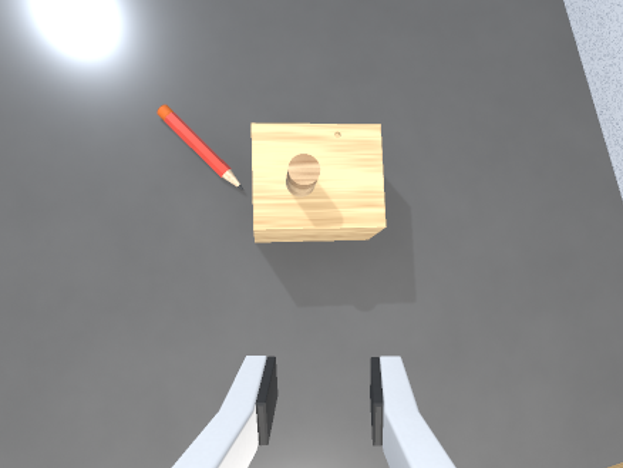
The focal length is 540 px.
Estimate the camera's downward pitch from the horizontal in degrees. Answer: approx. 80 deg
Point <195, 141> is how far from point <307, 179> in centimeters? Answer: approx. 12 centimetres
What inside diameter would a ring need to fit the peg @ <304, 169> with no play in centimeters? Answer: approx. 2 centimetres
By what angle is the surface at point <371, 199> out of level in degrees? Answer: approx. 0 deg
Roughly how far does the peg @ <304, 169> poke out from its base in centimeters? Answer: approx. 3 centimetres
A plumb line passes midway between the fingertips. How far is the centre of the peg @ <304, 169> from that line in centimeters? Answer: approx. 10 centimetres
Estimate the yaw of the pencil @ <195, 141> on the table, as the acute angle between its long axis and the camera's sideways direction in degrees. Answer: approx. 45 deg
